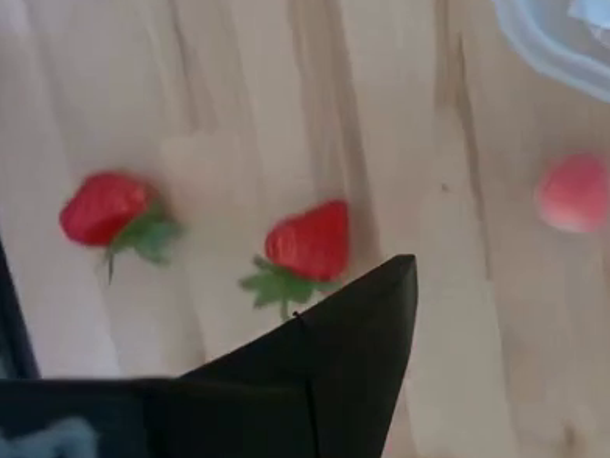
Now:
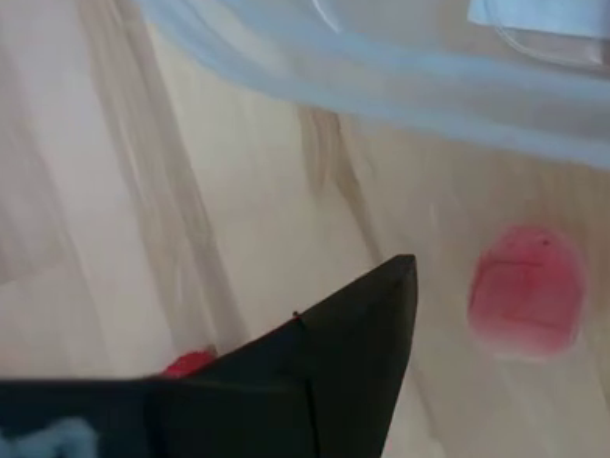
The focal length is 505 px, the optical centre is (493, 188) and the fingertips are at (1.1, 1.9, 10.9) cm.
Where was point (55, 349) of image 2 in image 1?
[227, 188]
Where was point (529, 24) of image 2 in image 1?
[606, 24]
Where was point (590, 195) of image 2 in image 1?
out of view
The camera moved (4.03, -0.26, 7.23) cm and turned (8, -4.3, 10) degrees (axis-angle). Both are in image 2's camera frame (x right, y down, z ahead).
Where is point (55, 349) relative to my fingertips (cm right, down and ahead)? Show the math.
Same point in image 1: (227, 188)
Lens distortion: small
Without the rotation = (227, 188) rotated by (-8, 4.3, -10) degrees = (280, 300)
Parallax in x = 280 - 55 = 225 px
Pixels from centre = 280 - 493 = -213 px
Depth = (focal length · move right - pixels from centre · move ahead) / parallax = (505 · 4.03 - (-213) · 7.23) / 225 = (2035.15 - (-1539.99)) / 225 = 3575.14 / 225 = 15.9 cm
Right of the camera ≈ -14.0 cm
Down from the camera ≈ 5.1 cm
Offset = (right, down, depth) - fingertips = (-14.0, 5.1, 15.9) - (1.1, 1.9, 10.9) = (-15.1, 3.2, 5.0) cm
If I closed now, would that point be between the fingertips? no
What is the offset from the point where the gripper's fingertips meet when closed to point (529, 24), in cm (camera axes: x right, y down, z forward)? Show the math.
Same point in image 1: (606, 24)
Lens distortion: small
Without the rotation = (606, 24) rotated by (-8, 4.3, -10) degrees = (618, 77)
Parallax in x = 618 - 529 = 89 px
Pixels from centre = 618 - 493 = 125 px
Depth = (focal length · move right - pixels from centre · move ahead) / parallax = (505 · 4.03 - 125 · 7.23) / 89 = (2035.15 - 903.75) / 89 = 1131.4 / 89 = 12.7 cm
Right of the camera = (x - centre x) · depth / focal length = (529 - 493) · 12.7 / 505 = 0.9 cm
Down from the camera = (y - centre y) · depth / focal length = (24 - 188) · 12.7 / 505 = -4.1 cm
Offset = (right, down, depth) - fingertips = (0.9, -4.1, 12.7) - (1.1, 1.9, 10.9) = (-0.2, -6.0, 1.8) cm
If I closed now, would that point be between the fingertips? no
